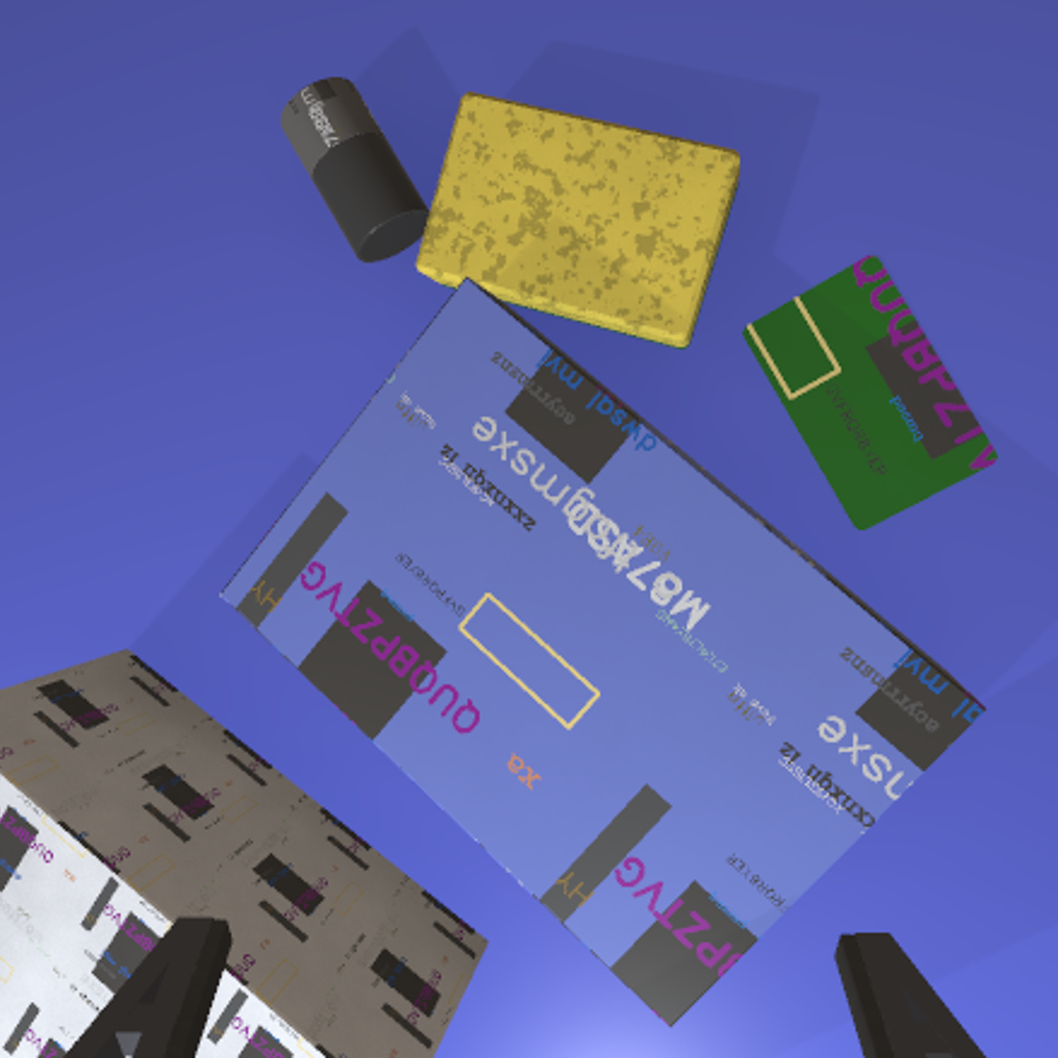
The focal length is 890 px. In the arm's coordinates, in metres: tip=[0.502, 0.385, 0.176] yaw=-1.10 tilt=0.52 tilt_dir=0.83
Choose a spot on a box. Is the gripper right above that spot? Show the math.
Box: at (594, 651)
Going straight down, the gripper lands at: (651, 632)
Error right in the image ≈ -0.018 m
Error up in the image ≈ -0.007 m
Image right, in the arm's axes = (cos(yaw), sin(yaw)) = (cos(-1.10), sin(-1.10)) = (0.454, -0.891)
Image up, in the arm's axes = (-sin(yaw), cos(yaw)) = (0.891, 0.454)
Move = error right × image right + error up × image up = -0.018 × (0.454, -0.891) + (-0.007) × (0.891, 0.454) = (-0.014, 0.013) m
Target = tip + move = (0.502, 0.385) + (-0.014, 0.013) = (0.488, 0.398) m
Distance to move = √((-0.014)² + 0.013²) = 0.019 m
Lined up (within 0.02 m)? 0.019 < 0.02, so yes
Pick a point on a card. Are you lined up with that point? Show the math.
Card: at (868, 394)
Going straight down, the gripper lands at: (651, 632)
Error right in the image ≈ 0.072 m
Error up in the image ≈ 0.080 m
Image right, in the arm's axes = (cos(yaw), sin(yaw)) = (cos(-1.10), sin(-1.10)) = (0.454, -0.891)
Image up, in the arm's axes = (-sin(yaw), cos(yaw)) = (0.891, 0.454)
Move = error right × image right + error up × image up = 0.072 × (0.454, -0.891) + 0.080 × (0.891, 0.454) = (0.104, -0.028) m
Target = tip + move = (0.502, 0.385) + (0.104, -0.028) = (0.606, 0.357) m
Distance to move = √(0.104² + (-0.028)²) = 0.108 m
Lined up (within 0.02 m)? 0.108 ≥ 0.02, so no
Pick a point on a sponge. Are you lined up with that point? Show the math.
Sponge: at (579, 218)
Going straight down, the gripper lands at: (651, 632)
Error right in the image ≈ -0.029 m
Error up in the image ≈ 0.140 m
Image right, in the arm's axes = (cos(yaw), sin(yaw)) = (cos(-1.10), sin(-1.10)) = (0.454, -0.891)
Image up, in the arm's axes = (-sin(yaw), cos(yaw)) = (0.891, 0.454)
Move = error right × image right + error up × image up = -0.029 × (0.454, -0.891) + 0.140 × (0.891, 0.454) = (0.112, 0.089) m
Target = tip + move = (0.502, 0.385) + (0.112, 0.089) = (0.614, 0.474) m
Distance to move = √(0.112² + 0.089²) = 0.143 m
Lined up (within 0.02 m)? 0.143 ≥ 0.02, so no
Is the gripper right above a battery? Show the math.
Battery: at (355, 169)
Going straight down, the gripper lands at: (651, 632)
Error right in the image ≈ -0.112 m
Error up in the image ≈ 0.160 m
Image right, in the arm's axes = (cos(yaw), sin(yaw)) = (cos(-1.10), sin(-1.10)) = (0.454, -0.891)
Image up, in the arm's axes = (-sin(yaw), cos(yaw)) = (0.891, 0.454)
Move = error right × image right + error up × image up = -0.112 × (0.454, -0.891) + 0.160 × (0.891, 0.454) = (0.092, 0.172) m
Target = tip + move = (0.502, 0.385) + (0.092, 0.172) = (0.594, 0.557) m
Distance to move = √(0.092² + 0.172²) = 0.195 m
Lined up (within 0.02 m)? 0.195 ≥ 0.02, so no
